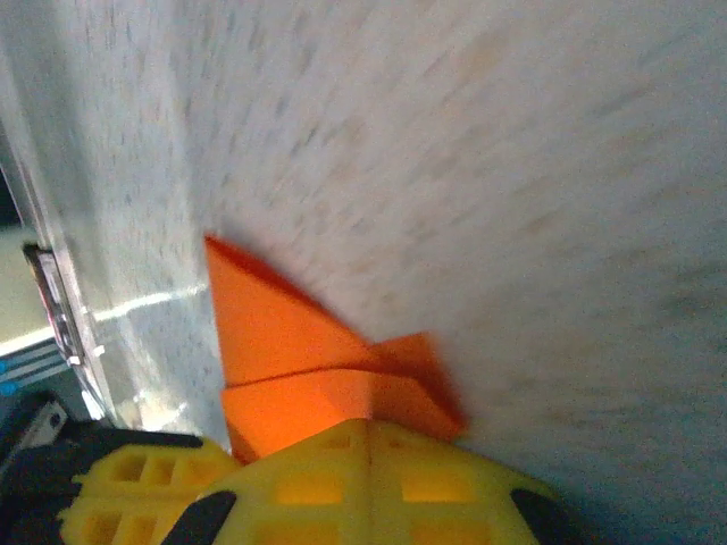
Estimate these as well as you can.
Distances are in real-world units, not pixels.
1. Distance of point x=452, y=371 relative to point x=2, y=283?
553 millimetres
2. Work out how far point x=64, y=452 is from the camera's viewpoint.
149 millimetres
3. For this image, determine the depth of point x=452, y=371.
72 millimetres
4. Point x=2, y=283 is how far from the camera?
461 millimetres
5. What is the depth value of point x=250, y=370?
128 millimetres
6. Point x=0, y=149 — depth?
473 millimetres
